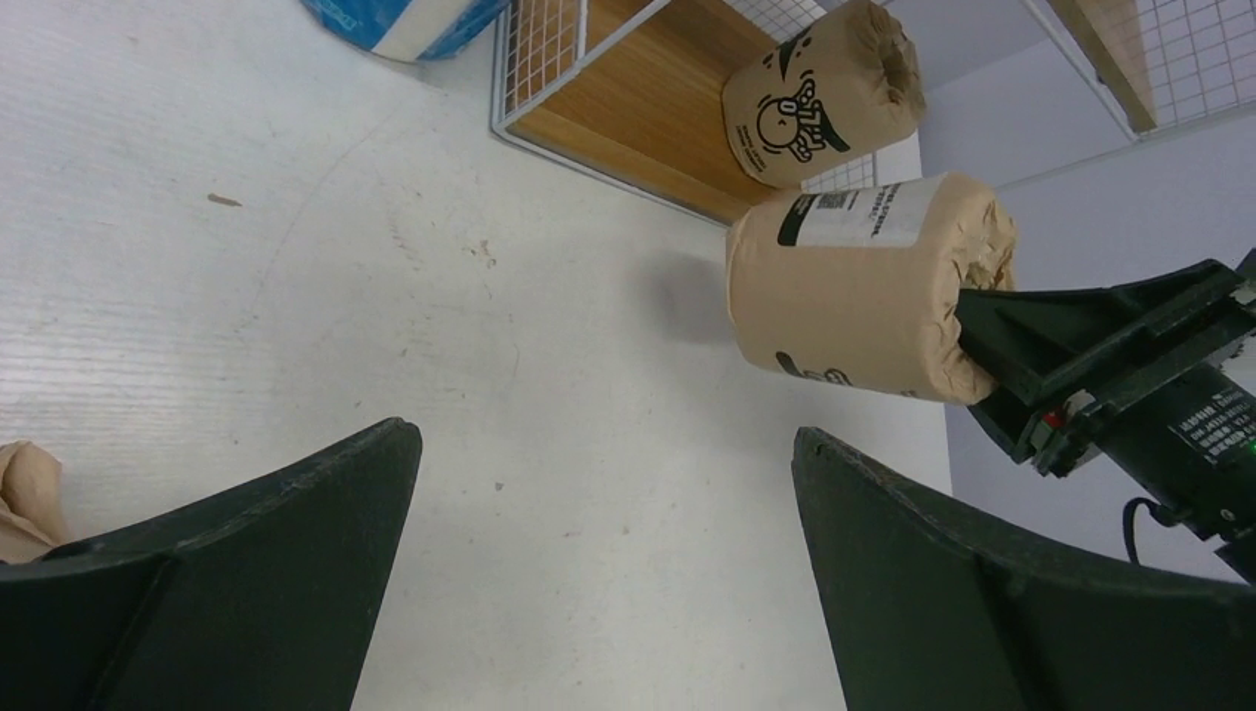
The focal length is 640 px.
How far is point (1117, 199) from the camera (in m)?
0.65
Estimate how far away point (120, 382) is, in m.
0.24
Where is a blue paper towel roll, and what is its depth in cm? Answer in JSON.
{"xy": [408, 30], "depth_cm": 30.6}
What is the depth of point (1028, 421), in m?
0.32
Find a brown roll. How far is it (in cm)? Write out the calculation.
Location: (852, 262)
Endpoints: (727, 258), (959, 288)
Apparent size = √((959 - 727)² + (288 - 258)²) = 234 px
Actual size ≈ 11.2 cm
Depth = focal length · actual size / apparent size = 640 · 11.2 / 234 = 30.6 cm
